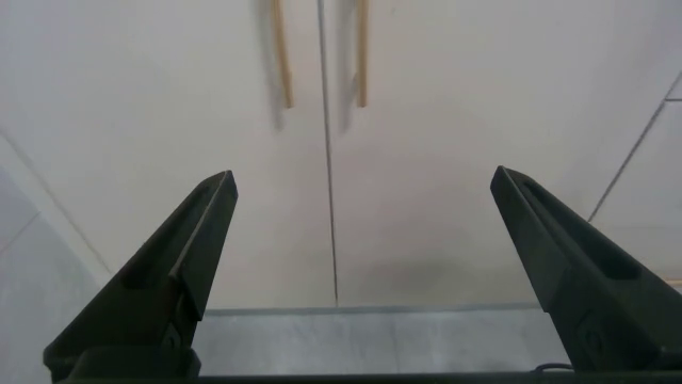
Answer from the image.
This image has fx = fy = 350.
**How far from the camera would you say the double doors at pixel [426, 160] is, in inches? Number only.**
17.8

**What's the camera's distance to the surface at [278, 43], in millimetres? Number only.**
327

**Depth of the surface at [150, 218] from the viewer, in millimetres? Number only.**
527

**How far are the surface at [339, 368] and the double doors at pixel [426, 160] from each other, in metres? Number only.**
0.525

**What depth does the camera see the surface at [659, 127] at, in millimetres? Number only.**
421

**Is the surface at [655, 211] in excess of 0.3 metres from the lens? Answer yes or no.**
Yes.

